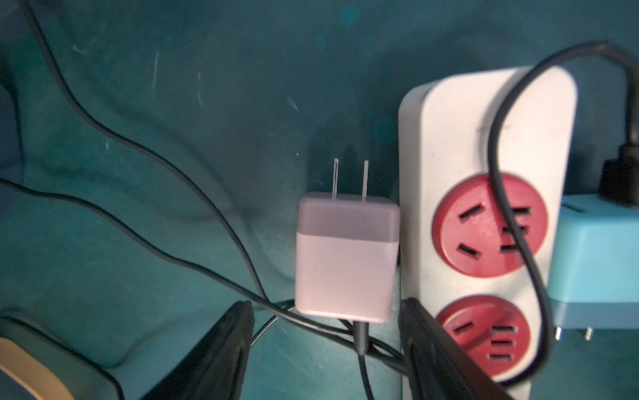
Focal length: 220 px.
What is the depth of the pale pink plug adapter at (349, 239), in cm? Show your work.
Real size ≈ 3.8 cm
Opposite edges: (296, 234), (398, 244)
Apparent size = √((398 − 296)² + (244 − 234)²) = 102 px
Distance = focal length × real size ÷ apparent size = 220 × 3.8 ÷ 102 = 8.2 cm
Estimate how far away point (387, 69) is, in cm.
9.7
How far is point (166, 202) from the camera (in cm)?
12.5
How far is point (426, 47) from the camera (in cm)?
9.4
